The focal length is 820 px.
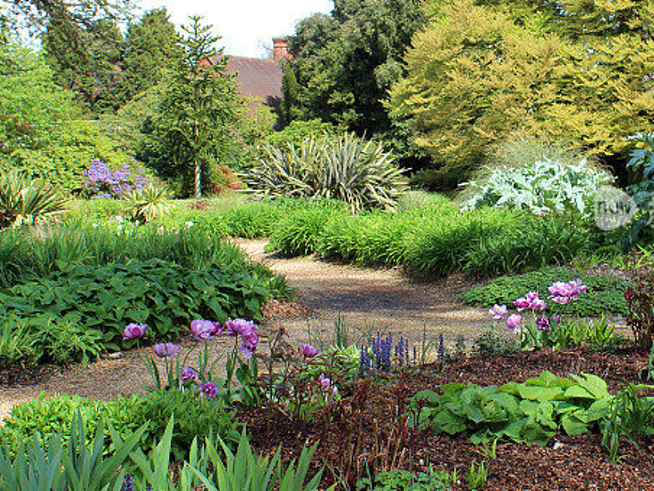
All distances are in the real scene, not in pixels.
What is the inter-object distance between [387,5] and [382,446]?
2589 centimetres

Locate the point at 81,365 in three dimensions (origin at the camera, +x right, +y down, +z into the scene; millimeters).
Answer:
(-1649, 805, 5597)

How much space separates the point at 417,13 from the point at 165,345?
25112 millimetres

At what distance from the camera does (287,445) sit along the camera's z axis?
3.46 meters

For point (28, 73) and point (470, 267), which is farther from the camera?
point (28, 73)

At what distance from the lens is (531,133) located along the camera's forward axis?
19.3 m

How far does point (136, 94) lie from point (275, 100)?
481 inches

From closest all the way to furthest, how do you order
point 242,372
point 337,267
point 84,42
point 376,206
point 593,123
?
point 242,372, point 84,42, point 337,267, point 376,206, point 593,123

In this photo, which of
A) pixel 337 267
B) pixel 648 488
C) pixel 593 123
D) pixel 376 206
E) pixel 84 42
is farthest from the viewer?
pixel 593 123

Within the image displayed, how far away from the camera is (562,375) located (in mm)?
4317

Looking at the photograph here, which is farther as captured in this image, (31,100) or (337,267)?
(31,100)

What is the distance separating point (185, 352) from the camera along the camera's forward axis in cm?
609

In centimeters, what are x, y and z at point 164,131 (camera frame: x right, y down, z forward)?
(-408, -288, 2059)

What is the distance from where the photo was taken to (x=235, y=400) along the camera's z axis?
396 centimetres

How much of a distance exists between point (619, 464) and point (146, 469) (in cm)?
186

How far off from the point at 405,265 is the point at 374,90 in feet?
62.9

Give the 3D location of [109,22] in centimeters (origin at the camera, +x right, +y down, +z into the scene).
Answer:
(-228, -233, 853)

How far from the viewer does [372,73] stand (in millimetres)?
28886

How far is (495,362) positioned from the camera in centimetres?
474

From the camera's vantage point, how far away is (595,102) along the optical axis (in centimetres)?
1916

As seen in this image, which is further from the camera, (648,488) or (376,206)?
(376,206)

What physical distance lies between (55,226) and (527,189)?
6.76 meters

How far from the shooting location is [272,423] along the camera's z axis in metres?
3.60
